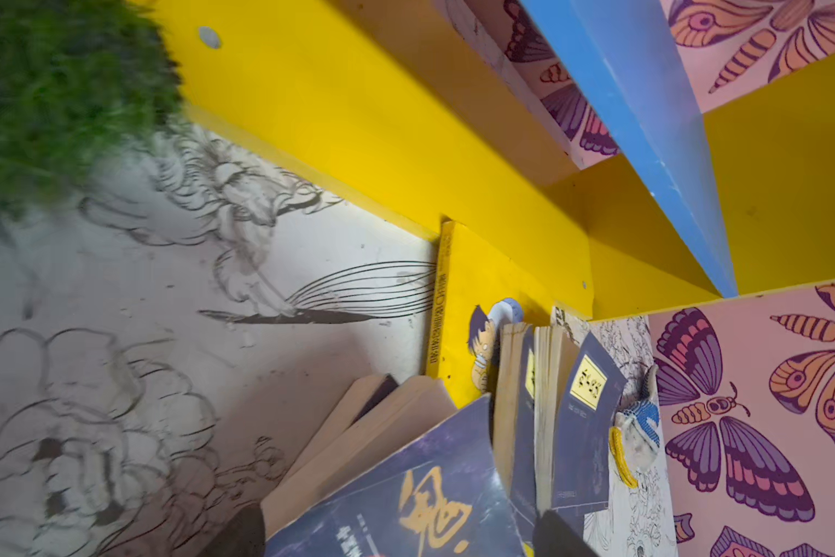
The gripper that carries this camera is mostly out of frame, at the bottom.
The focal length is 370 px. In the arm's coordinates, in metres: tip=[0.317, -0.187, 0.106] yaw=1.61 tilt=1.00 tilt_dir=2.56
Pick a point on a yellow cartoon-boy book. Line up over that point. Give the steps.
Yellow cartoon-boy book: pixel (489, 295)
Going straight down, the gripper lands at: (295, 506)
Offset right in the image ≈ 0.163 m
Offset up in the image ≈ 0.121 m
Image right, in the arm's axes = (cos(yaw), sin(yaw)) = (cos(1.61), sin(1.61)) = (-0.039, 0.999)
Image up, in the arm's axes = (-sin(yaw), cos(yaw)) = (-0.999, -0.039)
Move = offset right × image right + offset up × image up = 0.163 × (-0.039, 0.999) + 0.121 × (-0.999, -0.039) = (-0.127, 0.158) m
Goal = tip + move = (0.317, -0.187) + (-0.127, 0.158) = (0.190, -0.029) m
Distance to move = √((-0.127)² + 0.158²) = 0.203 m
Lined up before the move (within 0.02 m)? 0.203 ≥ 0.02, so no
